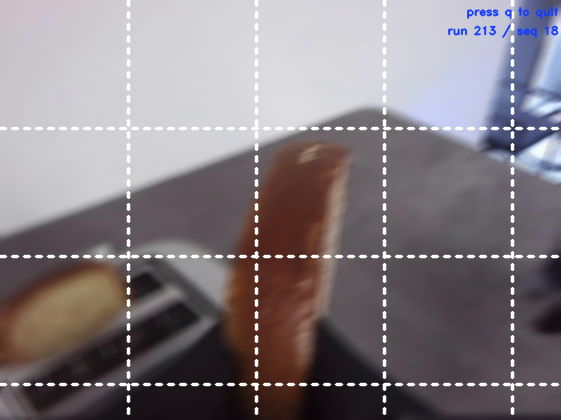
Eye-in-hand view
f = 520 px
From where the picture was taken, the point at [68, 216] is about 84.4 cm away.
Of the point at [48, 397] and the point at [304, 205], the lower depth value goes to the point at [304, 205].
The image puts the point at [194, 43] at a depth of 87.0 cm.
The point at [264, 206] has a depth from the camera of 10.4 cm.
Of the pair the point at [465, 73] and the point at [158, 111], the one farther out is the point at [465, 73].
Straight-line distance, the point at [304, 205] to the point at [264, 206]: 0.8 cm.
